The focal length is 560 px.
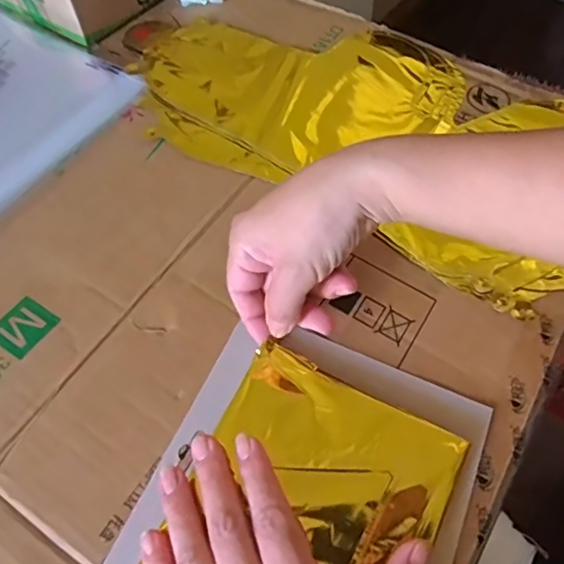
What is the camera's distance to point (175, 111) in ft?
1.53

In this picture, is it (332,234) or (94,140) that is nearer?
(332,234)

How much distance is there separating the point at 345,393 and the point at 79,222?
229 mm

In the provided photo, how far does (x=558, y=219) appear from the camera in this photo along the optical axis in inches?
10.84

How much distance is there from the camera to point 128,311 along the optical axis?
37.7 cm

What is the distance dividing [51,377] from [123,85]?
0.26m

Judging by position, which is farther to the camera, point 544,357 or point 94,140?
point 94,140

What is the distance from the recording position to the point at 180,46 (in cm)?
51.1

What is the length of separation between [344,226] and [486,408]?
0.14 meters

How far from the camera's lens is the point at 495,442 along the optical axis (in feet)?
1.10

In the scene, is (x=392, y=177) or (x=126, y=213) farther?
(x=126, y=213)

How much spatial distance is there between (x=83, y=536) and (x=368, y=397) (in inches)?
6.67

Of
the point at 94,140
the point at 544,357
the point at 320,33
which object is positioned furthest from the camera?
the point at 320,33

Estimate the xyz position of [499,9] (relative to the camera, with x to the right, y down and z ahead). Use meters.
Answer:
(0.739, -0.926, 1.808)

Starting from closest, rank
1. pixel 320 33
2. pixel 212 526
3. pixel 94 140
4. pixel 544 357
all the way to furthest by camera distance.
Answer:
1. pixel 212 526
2. pixel 544 357
3. pixel 94 140
4. pixel 320 33

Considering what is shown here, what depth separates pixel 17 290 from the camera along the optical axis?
0.39 metres

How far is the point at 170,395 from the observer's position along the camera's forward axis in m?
0.35

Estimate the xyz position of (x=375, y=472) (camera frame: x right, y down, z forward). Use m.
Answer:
(0.051, 0.102, 0.310)

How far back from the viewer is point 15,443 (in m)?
0.34

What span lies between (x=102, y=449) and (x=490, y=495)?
220 millimetres

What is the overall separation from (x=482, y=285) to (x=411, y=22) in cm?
158.2

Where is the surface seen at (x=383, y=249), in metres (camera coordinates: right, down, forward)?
(0.073, -0.024, 0.398)

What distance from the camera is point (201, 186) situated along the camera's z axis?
16.71 inches
